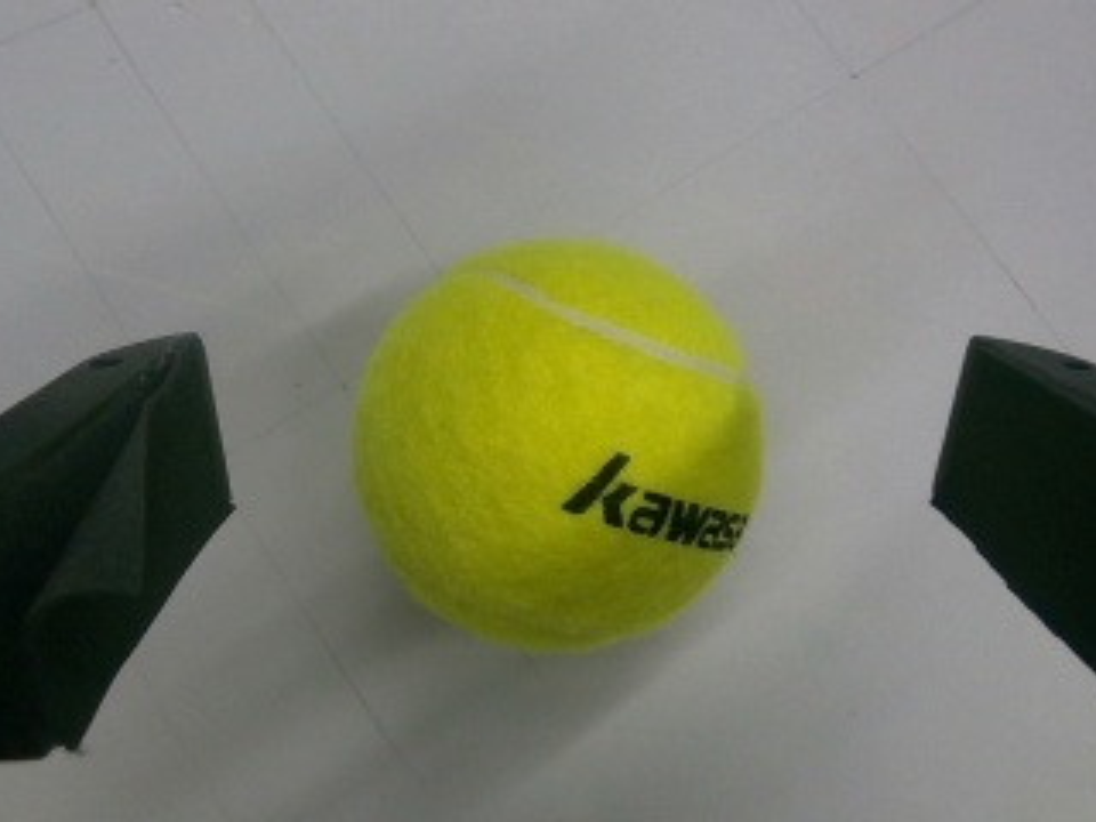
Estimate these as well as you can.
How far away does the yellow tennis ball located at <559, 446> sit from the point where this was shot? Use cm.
9.4 cm

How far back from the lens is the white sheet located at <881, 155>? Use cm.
18.9 cm

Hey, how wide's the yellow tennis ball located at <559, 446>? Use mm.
58 mm

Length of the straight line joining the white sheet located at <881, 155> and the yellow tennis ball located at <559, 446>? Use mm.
144 mm

